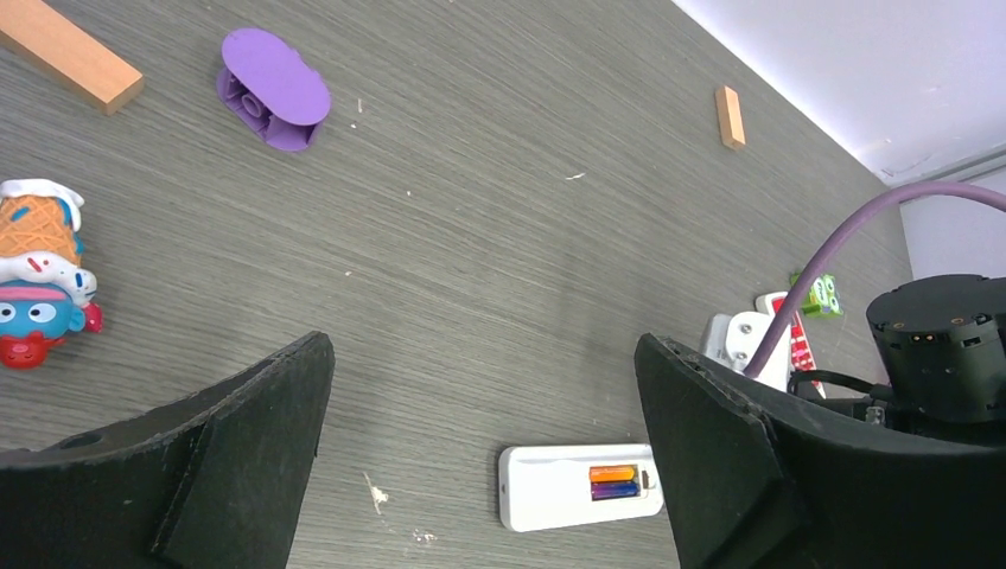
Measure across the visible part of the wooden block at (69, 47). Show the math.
Real size ≈ 2.8 cm
Endpoints: (51, 75), (81, 30)
Size in the image = √((81 − 51)² + (75 − 30)²) = 54 px
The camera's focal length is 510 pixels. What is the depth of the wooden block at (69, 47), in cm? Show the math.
Depth = focal length × real size / size in the image = 510 × 2.8 / 54 = 26.4 cm
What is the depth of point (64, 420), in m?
0.22
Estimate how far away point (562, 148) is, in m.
0.44
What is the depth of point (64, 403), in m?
0.22
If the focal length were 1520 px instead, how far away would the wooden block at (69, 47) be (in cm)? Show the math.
Depth = focal length × real size / size in the image = 1520 × 2.8 / 54 = 78.8 cm
